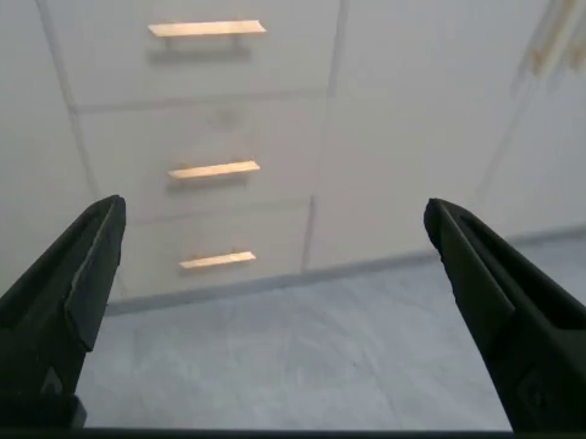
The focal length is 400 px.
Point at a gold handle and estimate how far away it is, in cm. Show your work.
Location: (245, 26)
Edges: (150, 31), (261, 26)
Span in pixels = sqrt((261 - 150)^2 + (31 - 26)^2) = 111 px
Actual span: about 15.3 cm
Distance from the camera = focal length * actual span / span in pixels = 400 * 15.3 / 111 = 55.1 cm
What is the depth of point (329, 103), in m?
0.677
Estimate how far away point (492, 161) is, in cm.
86.9
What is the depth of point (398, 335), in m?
0.869
